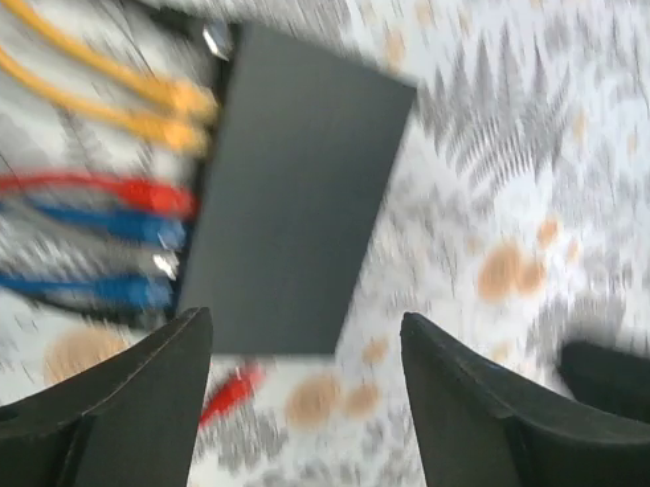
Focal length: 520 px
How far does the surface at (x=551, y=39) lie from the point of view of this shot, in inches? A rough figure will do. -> Roughly 14 inches.
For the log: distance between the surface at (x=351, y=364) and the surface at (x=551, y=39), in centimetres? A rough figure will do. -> It comes to 25 centimetres.
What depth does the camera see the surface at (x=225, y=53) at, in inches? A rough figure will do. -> Maybe 9 inches.
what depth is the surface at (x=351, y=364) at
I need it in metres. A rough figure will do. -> It's roughly 0.34 metres from the lens.
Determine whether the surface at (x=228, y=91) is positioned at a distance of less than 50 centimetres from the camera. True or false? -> True.
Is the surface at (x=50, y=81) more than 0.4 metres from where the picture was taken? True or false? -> False.
